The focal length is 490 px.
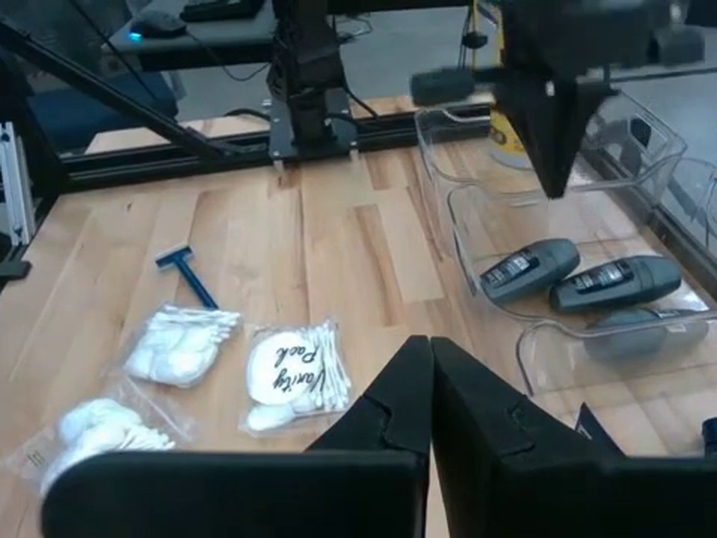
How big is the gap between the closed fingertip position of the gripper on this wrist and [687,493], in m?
0.076

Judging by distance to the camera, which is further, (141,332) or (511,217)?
(511,217)

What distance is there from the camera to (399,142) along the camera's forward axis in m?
0.705

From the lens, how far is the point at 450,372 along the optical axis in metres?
0.084

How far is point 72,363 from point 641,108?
66.6 cm

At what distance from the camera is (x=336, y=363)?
0.410 metres

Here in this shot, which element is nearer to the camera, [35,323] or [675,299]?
[675,299]

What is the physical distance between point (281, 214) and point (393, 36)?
3.273 metres

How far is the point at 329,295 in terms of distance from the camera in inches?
19.52

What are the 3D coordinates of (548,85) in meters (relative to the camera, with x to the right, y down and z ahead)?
(0.121, -0.116, 0.297)

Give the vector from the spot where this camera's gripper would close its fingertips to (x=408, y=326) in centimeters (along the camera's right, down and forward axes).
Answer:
(3.0, 3.5, 34.7)

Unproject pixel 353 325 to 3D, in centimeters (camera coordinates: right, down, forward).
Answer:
(-0.4, 5.3, 46.3)

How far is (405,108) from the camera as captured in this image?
788 mm

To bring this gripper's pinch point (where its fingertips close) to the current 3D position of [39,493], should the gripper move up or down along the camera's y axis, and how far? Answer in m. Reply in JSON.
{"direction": "down", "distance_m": 0.148}

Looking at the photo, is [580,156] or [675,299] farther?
[580,156]

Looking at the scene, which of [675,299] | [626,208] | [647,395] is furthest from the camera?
[626,208]

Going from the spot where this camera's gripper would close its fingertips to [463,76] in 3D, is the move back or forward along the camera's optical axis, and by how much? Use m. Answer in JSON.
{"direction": "forward", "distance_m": 0.179}

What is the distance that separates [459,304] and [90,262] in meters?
0.421

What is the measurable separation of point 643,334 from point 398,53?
124.58 inches

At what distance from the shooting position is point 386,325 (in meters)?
0.459

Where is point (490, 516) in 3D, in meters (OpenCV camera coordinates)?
(0.017, 0.032, 0.061)

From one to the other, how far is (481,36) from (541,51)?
105.3 centimetres

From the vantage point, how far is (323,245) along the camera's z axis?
557 mm

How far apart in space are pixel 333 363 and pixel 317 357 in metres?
0.015

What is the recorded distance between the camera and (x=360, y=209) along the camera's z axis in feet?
1.969

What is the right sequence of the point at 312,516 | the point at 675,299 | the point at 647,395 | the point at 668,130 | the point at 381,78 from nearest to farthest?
the point at 312,516 → the point at 647,395 → the point at 675,299 → the point at 668,130 → the point at 381,78

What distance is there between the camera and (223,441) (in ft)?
1.259
